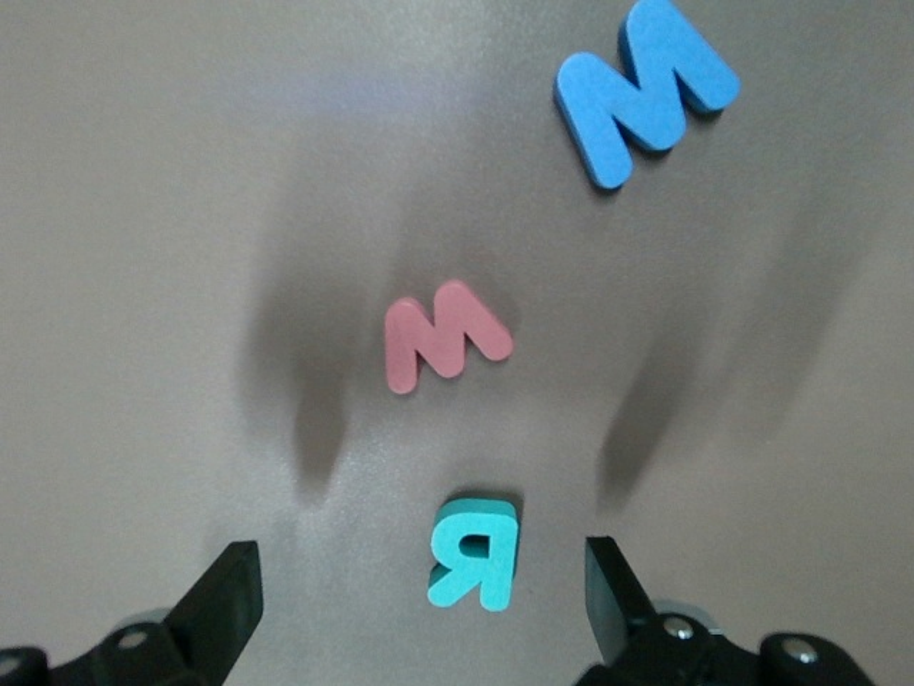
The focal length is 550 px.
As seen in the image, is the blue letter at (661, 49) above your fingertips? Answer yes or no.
yes
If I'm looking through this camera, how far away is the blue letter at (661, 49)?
0.128 metres
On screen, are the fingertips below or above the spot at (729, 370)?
below
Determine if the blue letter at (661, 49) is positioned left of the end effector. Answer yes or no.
no
